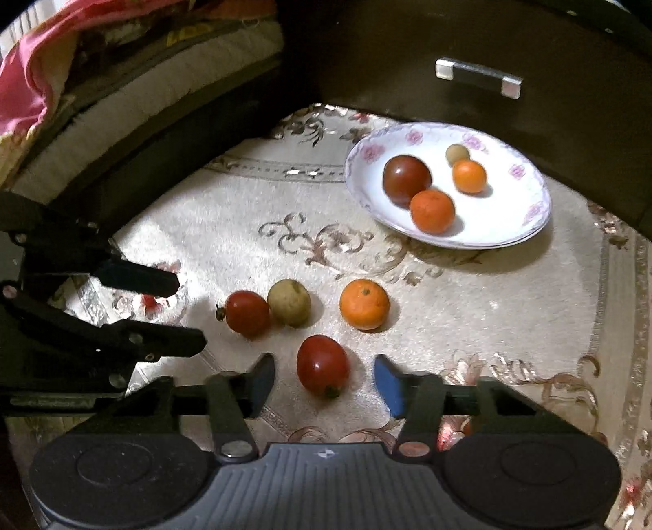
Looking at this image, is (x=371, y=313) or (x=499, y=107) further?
(x=499, y=107)

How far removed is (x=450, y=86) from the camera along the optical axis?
10.01 inches

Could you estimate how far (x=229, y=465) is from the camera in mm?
50

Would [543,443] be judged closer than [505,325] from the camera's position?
Yes

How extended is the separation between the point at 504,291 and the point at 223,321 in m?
0.200

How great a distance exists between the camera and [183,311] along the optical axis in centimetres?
20.9

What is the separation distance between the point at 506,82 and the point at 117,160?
40.7cm

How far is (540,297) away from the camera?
0.180 m

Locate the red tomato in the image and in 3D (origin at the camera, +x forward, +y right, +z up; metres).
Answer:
(322, 365), at (0.132, -0.002, -0.035)

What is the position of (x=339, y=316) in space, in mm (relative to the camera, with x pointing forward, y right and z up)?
(196, 8, -19)

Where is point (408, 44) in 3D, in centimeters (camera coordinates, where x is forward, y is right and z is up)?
(24.2, 8.8, 26.5)

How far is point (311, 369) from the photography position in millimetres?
134

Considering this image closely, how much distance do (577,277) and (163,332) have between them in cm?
28.6

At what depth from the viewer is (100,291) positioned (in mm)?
229

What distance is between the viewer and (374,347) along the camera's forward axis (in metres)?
0.180

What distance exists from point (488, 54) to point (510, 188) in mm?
142

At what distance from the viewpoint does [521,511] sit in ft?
0.108

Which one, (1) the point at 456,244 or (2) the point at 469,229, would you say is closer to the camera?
(1) the point at 456,244
